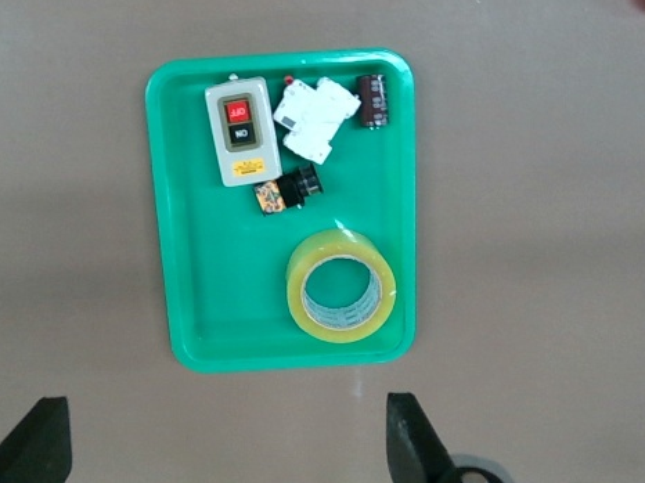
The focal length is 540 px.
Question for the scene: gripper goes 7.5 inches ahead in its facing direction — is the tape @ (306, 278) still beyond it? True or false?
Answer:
true
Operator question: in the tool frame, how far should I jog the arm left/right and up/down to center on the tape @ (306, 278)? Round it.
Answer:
2 inches to the right, 2 inches down
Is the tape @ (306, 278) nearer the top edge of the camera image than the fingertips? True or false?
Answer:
true
